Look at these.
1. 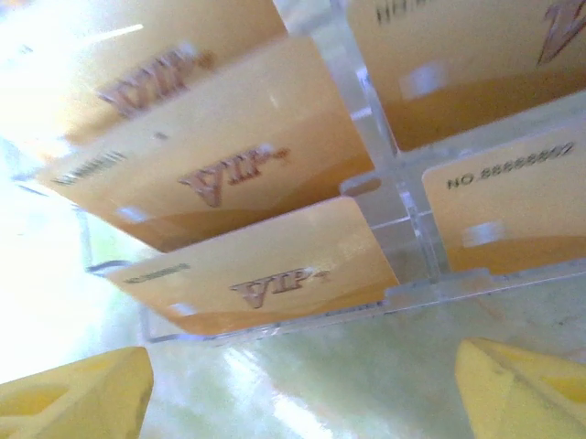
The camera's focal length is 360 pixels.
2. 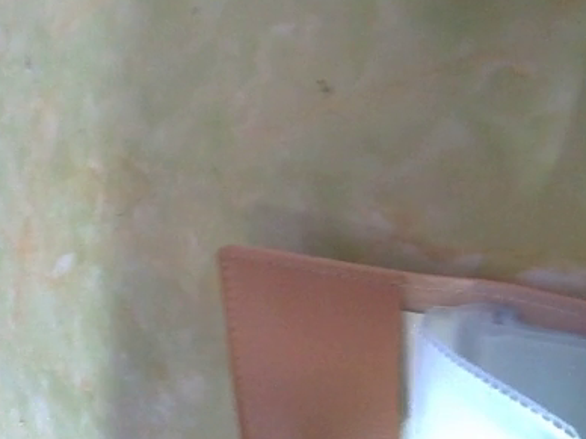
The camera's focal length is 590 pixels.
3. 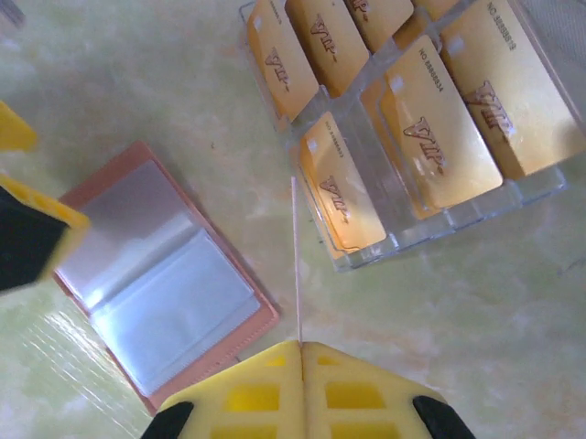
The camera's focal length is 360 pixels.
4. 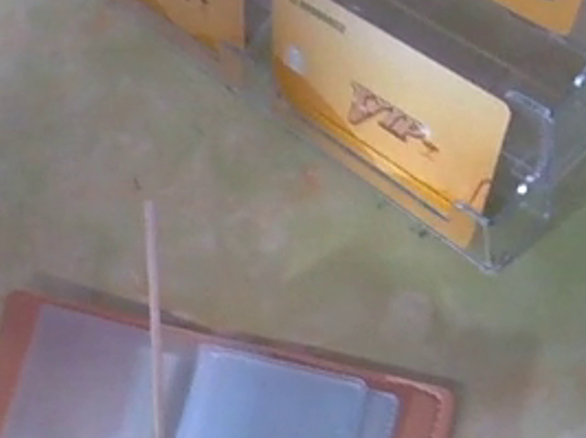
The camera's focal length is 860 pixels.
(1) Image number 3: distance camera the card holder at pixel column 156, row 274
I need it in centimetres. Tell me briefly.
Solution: The card holder at pixel column 156, row 274 sits about 24.1 cm away.
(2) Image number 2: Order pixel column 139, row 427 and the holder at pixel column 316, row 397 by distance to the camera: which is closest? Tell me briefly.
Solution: Closer: the holder at pixel column 316, row 397
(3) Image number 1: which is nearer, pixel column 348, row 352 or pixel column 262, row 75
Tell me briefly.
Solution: Should be pixel column 262, row 75.
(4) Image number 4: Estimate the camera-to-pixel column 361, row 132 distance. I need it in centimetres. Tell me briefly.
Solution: Roughly 27.3 cm from the viewpoint.
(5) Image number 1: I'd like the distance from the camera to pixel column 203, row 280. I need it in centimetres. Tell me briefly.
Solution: It's roughly 11.3 cm from the lens.
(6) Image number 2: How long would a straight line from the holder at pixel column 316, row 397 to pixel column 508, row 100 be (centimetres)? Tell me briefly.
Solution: Roughly 8.7 cm.
